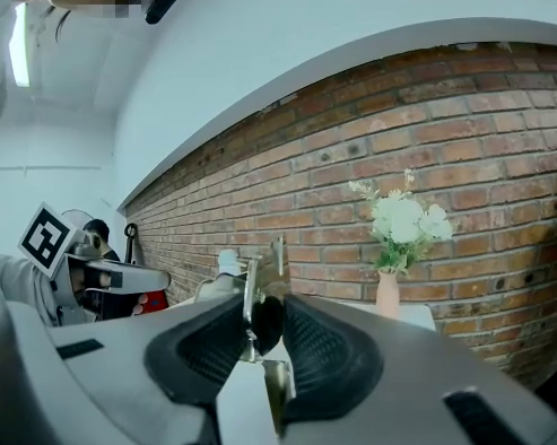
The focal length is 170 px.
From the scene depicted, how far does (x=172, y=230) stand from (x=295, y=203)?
96.8 cm

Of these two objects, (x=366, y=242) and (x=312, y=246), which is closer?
(x=366, y=242)

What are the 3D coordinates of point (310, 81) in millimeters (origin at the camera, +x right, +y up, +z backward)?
(99, 415, -409)

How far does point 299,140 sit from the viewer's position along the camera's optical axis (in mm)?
511

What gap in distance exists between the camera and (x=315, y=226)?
1.723 ft

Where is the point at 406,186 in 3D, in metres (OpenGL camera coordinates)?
(0.326, 0.085, -0.375)

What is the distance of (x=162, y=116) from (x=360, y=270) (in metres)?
1.205

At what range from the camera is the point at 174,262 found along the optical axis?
3.696ft

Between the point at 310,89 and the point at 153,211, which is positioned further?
the point at 153,211

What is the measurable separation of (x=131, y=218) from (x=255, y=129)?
2.248 m

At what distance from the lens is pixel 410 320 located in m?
0.334

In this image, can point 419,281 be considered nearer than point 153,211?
Yes

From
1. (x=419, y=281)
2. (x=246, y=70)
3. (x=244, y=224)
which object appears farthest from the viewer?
(x=244, y=224)

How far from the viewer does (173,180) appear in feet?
3.293

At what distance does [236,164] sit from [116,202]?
2.240 meters

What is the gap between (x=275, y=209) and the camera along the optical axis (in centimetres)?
59.6

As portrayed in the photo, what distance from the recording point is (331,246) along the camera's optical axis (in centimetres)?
50.4

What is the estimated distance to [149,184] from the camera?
4.223ft

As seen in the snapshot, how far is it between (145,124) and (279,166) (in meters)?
1.149

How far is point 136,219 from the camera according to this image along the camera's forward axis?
168.0 cm

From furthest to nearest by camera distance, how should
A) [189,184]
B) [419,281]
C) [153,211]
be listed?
[153,211], [189,184], [419,281]

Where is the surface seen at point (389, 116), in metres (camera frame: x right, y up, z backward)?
(0.300, 0.275, -0.363)

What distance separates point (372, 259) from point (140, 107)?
1.836m
